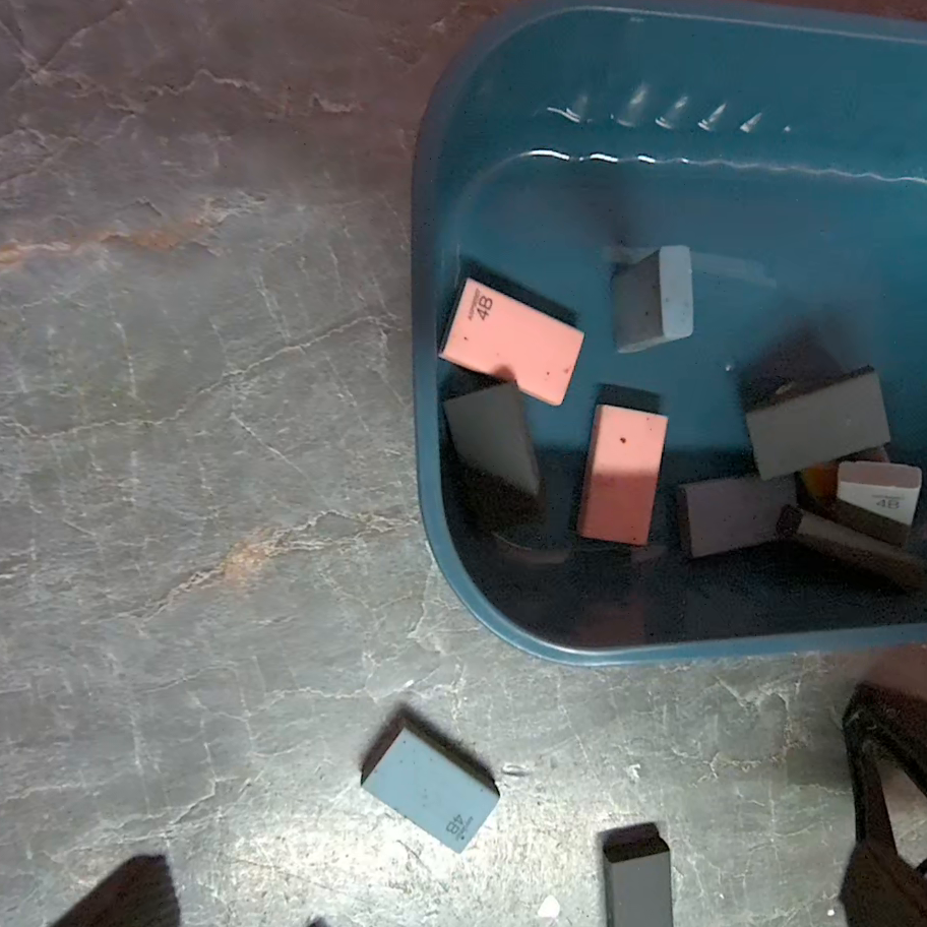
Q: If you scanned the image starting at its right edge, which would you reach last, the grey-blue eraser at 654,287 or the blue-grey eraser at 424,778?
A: the blue-grey eraser
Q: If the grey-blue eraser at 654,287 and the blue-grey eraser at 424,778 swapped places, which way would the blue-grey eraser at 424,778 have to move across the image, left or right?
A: right
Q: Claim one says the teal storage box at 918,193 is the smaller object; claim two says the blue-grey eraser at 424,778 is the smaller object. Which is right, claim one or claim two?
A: claim two
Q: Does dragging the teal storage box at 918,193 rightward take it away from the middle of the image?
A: yes
